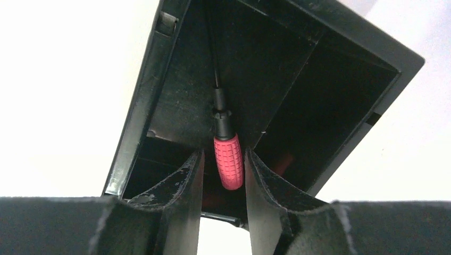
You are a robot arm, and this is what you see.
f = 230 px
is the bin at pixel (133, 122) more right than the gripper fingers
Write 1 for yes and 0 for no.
0
